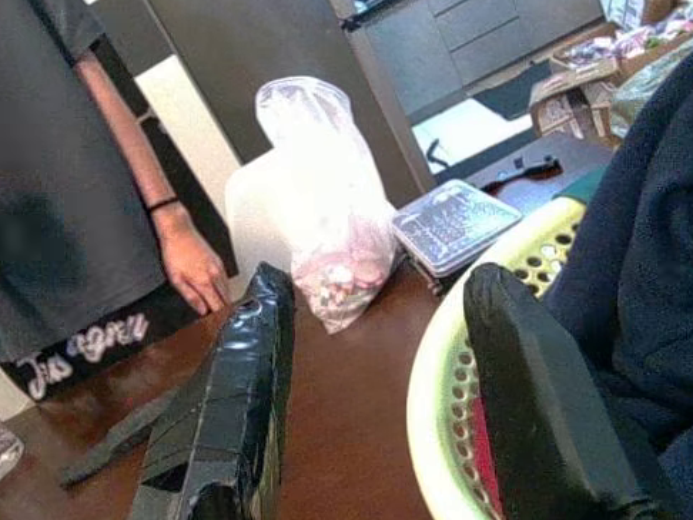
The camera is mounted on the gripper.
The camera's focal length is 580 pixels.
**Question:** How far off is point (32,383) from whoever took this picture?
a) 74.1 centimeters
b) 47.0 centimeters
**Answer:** a) 74.1 centimeters

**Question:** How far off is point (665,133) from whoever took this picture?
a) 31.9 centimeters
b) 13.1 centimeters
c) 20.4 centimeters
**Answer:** c) 20.4 centimeters

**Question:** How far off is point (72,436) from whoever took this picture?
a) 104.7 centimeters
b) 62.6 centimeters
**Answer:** b) 62.6 centimeters

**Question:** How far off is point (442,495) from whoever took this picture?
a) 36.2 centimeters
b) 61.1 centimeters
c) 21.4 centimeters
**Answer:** c) 21.4 centimeters

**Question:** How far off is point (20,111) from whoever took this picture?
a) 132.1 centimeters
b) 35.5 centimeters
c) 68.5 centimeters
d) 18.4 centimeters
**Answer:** c) 68.5 centimeters

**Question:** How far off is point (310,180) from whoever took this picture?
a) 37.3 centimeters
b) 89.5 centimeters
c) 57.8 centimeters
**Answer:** c) 57.8 centimeters

